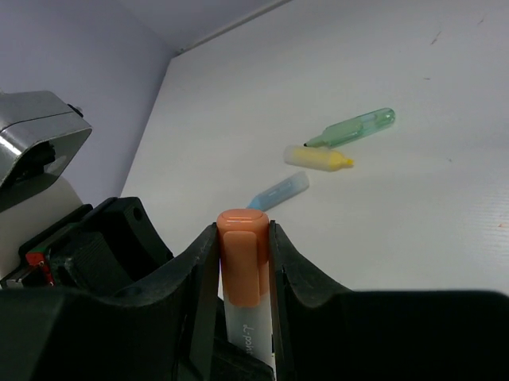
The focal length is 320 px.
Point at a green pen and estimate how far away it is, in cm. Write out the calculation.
Location: (358, 127)
Edge pixels: (305, 145), (394, 115)
Apparent size = √((394 − 305)² + (145 − 115)²) = 94 px
Real size ≈ 11.4 cm
Depth = focal length × real size / apparent size = 320 × 11.4 / 94 = 38.8 cm
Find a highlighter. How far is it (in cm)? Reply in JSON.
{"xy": [242, 228], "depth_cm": 13.7}
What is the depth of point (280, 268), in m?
0.093
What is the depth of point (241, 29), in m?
0.641
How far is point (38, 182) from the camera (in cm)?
13.4
